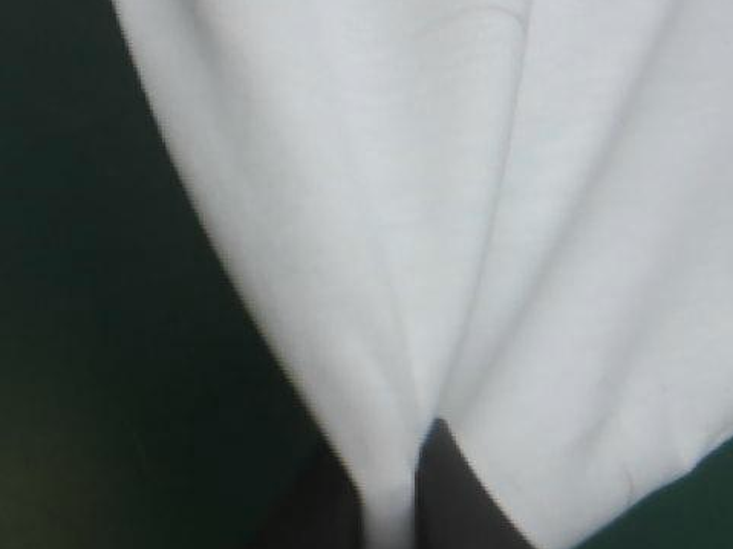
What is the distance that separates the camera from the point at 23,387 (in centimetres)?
20.2

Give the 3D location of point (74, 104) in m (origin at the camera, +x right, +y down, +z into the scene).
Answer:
(-0.078, -0.046, 0.206)

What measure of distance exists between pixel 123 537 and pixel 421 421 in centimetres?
12.5

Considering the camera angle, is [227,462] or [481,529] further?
[227,462]

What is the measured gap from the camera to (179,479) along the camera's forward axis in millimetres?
203

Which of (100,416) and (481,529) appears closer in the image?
(481,529)

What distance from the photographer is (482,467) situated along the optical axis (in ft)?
0.570

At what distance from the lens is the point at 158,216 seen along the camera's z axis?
0.207m

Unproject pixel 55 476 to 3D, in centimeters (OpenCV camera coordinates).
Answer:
(-8.1, 5.3, 20.2)

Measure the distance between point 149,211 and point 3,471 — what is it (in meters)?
0.077

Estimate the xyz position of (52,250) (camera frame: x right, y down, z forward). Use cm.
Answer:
(-8.3, -0.7, 20.4)

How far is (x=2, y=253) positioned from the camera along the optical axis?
20.3cm

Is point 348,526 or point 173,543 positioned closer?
point 348,526

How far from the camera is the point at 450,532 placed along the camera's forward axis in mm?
83

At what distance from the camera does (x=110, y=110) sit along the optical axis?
206 mm

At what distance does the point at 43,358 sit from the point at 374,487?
13.7cm

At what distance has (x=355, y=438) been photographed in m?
0.104

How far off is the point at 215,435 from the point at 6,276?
69mm

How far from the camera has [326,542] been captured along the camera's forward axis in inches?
3.20

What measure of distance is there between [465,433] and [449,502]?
0.085 metres
